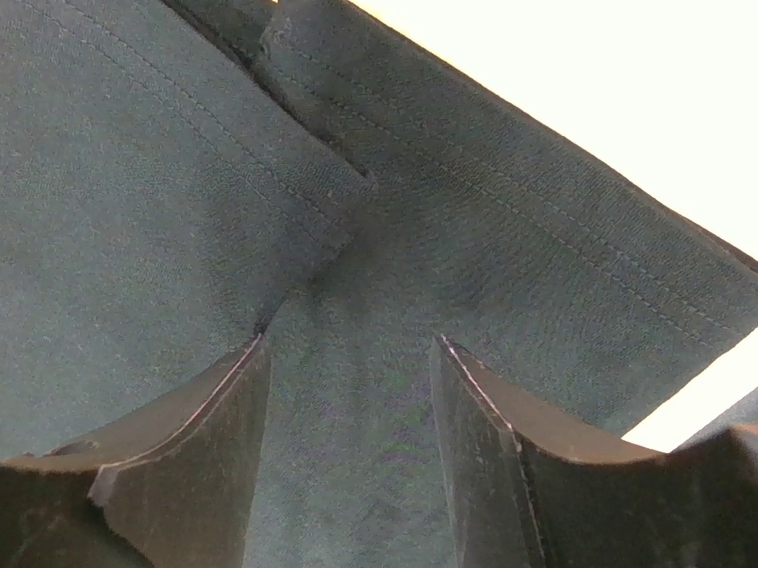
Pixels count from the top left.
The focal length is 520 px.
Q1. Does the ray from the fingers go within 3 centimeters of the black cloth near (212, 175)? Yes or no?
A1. No

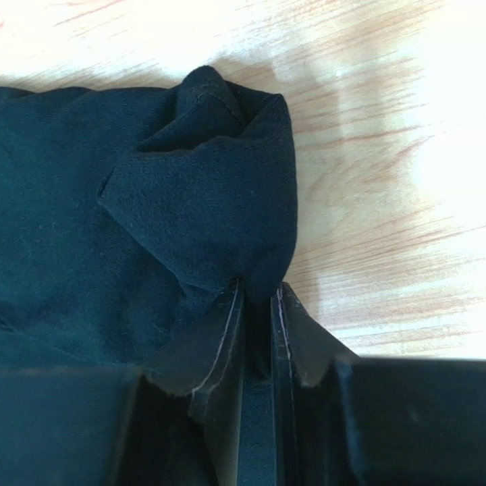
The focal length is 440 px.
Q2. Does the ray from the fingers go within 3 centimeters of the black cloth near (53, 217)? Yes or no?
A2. No

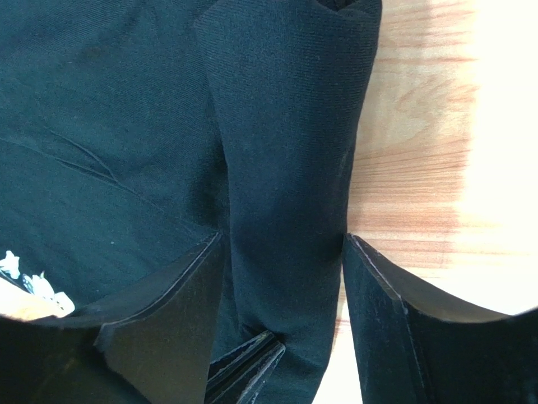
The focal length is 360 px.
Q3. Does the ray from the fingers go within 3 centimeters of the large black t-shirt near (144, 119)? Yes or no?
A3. No

